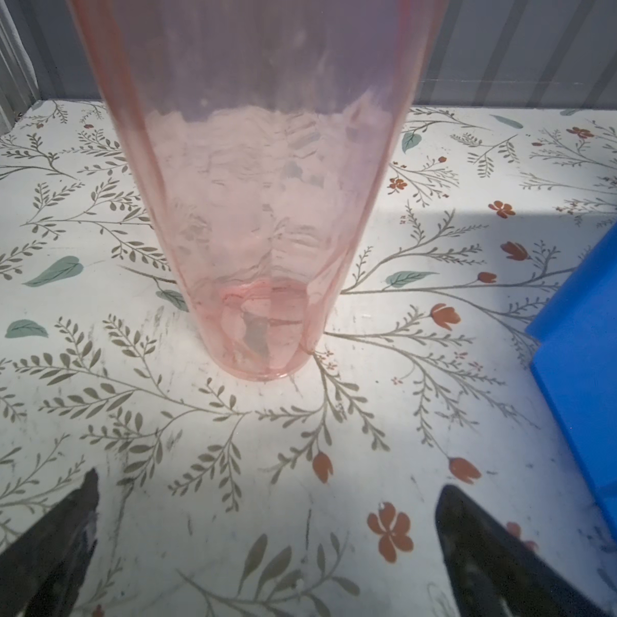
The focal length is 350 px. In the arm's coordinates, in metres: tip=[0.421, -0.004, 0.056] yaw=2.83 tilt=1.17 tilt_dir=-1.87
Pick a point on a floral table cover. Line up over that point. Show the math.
Floral table cover: at (10, 365)
Spot straight below the gripper: (261, 539)
Offset right in the picture ≈ -0.122 m
Offset up in the picture ≈ 0.069 m
Picture right, in the arm's axes = (cos(yaw), sin(yaw)) = (cos(2.83), sin(2.83)) = (-0.952, 0.307)
Picture up, in the arm's axes = (-sin(yaw), cos(yaw)) = (-0.307, -0.952)
Move = offset right × picture right + offset up × picture up = -0.122 × (-0.952, 0.307) + 0.069 × (-0.307, -0.952) = (0.095, -0.103) m
Target = tip + move = (0.421, -0.004) + (0.095, -0.103) = (0.516, -0.107) m
Length of the move = √(0.095² + (-0.103)²) = 0.140 m
Lined up already (within 0.02 m)? 0.140 ≥ 0.02, so no
